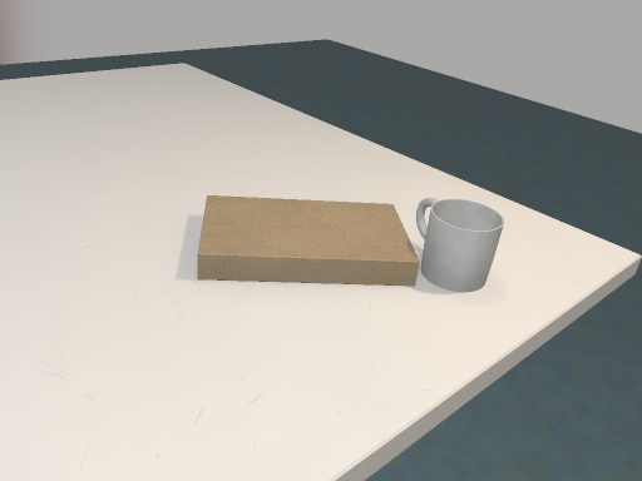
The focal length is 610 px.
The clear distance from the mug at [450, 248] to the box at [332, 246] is 1.2 centimetres.
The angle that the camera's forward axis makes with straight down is 62 deg.
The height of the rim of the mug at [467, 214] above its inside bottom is 6.6 centimetres.
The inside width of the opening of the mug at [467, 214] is 7.2 centimetres.
